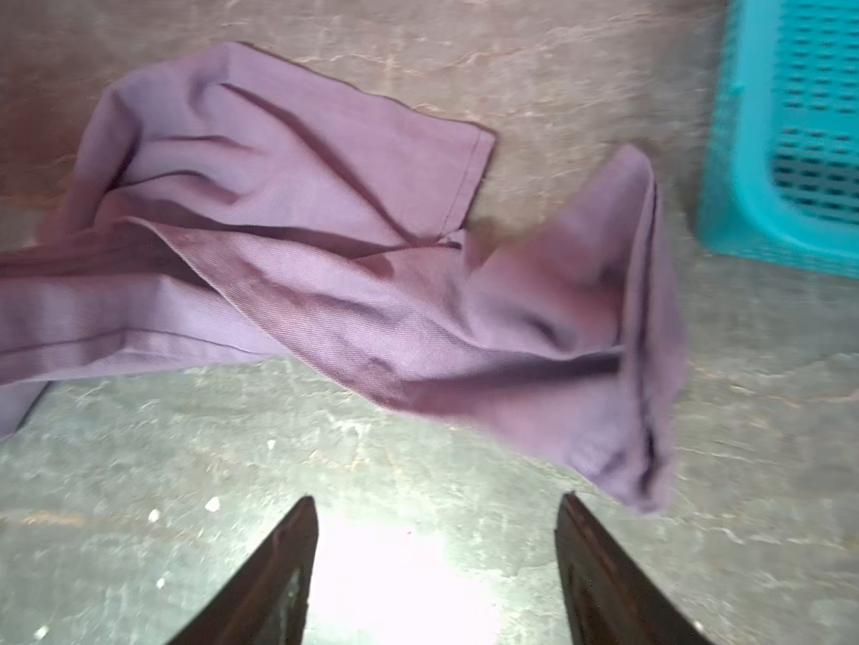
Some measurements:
[request] Robot, is the cloth at x=342, y=202 under 10 centimetres from your finger tips? Return a boolean.
[reply] false
[request] In 3D, how far are the fingertips from the teal perforated basket at x=829, y=178?
[reply] 32.8 centimetres
